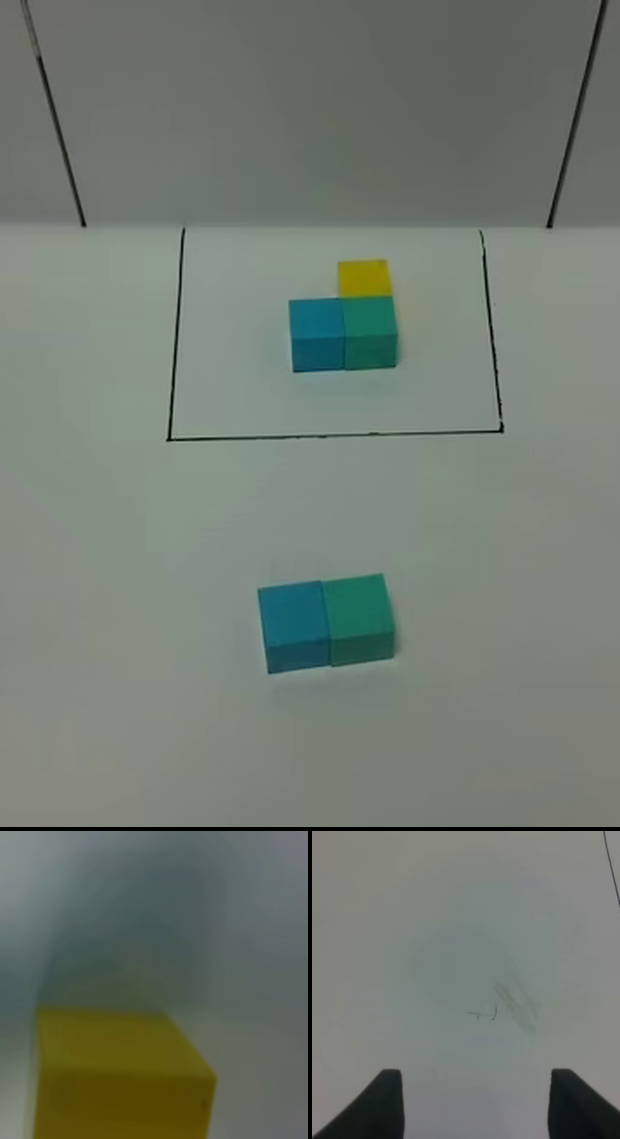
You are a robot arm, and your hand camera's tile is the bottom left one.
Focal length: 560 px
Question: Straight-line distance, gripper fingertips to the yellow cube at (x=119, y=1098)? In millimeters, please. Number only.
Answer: 8

